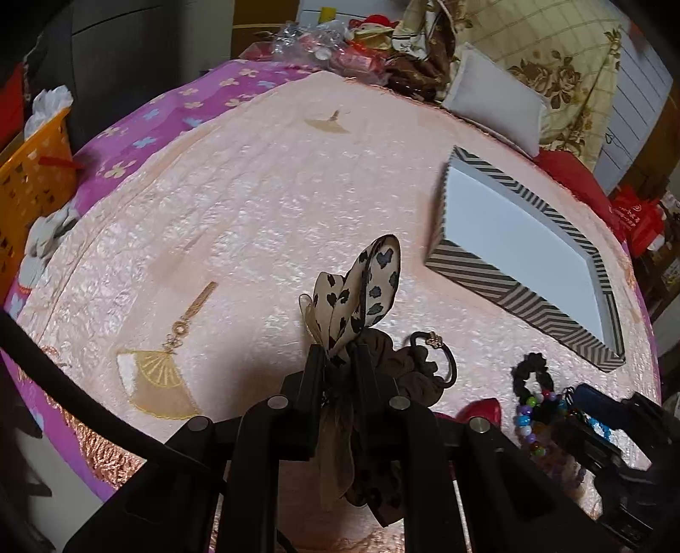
Quick one: how much further out is point [257, 134] than point [434, 231], in mm? Number only.
65

which is nearer, the white pillow located at [497, 98] or the leopard-print bow located at [370, 281]
leopard-print bow

I need to know: is the pink bedspread located at [255, 213] nearer the camera than point [349, 75] is?
Yes

How far does point [398, 183] lie from the point of view of this shot, in mm? Number only.
281

Let me know the depth of point [395, 223]. Report lengths in mm. Number only.
241

